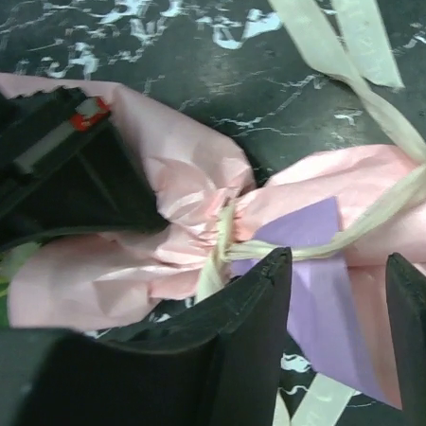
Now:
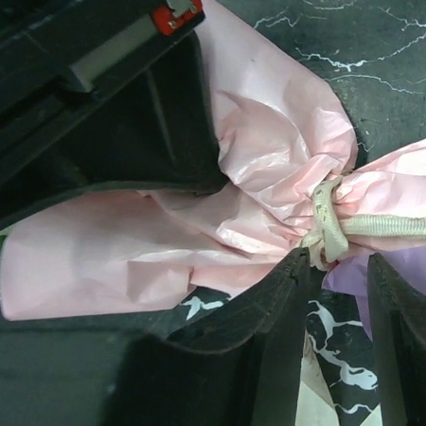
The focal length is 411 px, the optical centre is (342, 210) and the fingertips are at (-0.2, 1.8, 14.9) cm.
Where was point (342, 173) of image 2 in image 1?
[236, 197]
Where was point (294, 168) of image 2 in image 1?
[206, 200]
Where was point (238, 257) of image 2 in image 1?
[169, 268]
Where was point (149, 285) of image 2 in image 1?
[117, 301]
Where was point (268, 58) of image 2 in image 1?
[181, 129]
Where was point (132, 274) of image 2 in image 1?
[99, 292]
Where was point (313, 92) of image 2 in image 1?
[220, 147]
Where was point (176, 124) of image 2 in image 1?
[113, 185]
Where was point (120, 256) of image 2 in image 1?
[87, 279]
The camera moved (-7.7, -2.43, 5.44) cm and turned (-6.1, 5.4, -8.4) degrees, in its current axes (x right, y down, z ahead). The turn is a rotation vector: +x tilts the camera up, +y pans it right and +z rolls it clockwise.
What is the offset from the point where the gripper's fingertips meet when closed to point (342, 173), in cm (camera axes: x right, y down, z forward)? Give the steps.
Same point in image 1: (236, 197)
Lens distortion: small
Without the rotation = (236, 197) rotated by (6.1, -5.4, 8.4) degrees = (199, 133)
Shift in x = 199 - 342 = -143 px
Pixels from centre = 199 - 342 = -143 px
Depth = (focal length · move right - pixels from centre · move ahead) / shift = (411 · (-7.7) - (-143) · 5.44) / (-143) = (-3164.7 - (-777.92)) / (-143) = -2386.78 / (-143) = 16.7 cm
Right of the camera = (x - centre x) · depth / focal length = (342 - 342) · 16.7 / 411 = 0.0 cm
Down from the camera = (y - centre y) · depth / focal length = (173 - 210) · 16.7 / 411 = -1.5 cm
Offset = (right, down, depth) - fingertips = (0.0, -1.5, 16.7) - (-0.2, 1.8, 14.9) = (0.2, -3.3, 1.8) cm
Is that point where the fingertips would close? no
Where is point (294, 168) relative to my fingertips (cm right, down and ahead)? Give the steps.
Same point in image 1: (206, 200)
Lens distortion: small
Without the rotation = (206, 200) rotated by (6.1, -5.4, 8.4) degrees = (166, 131)
Shift in x = 166 - 294 = -128 px
Pixels from centre = 166 - 342 = -176 px
Depth = (focal length · move right - pixels from centre · move ahead) / shift = (411 · (-7.7) - (-176) · 5.44) / (-128) = (-3164.7 - (-957.44)) / (-128) = -2207.26 / (-128) = 17.2 cm
Right of the camera = (x - centre x) · depth / focal length = (294 - 342) · 17.2 / 411 = -2.0 cm
Down from the camera = (y - centre y) · depth / focal length = (168 - 210) · 17.2 / 411 = -1.8 cm
Offset = (right, down, depth) - fingertips = (-2.0, -1.8, 17.2) - (-0.2, 1.8, 14.9) = (-1.8, -3.6, 2.3) cm
Is that point where the fingertips would close? no
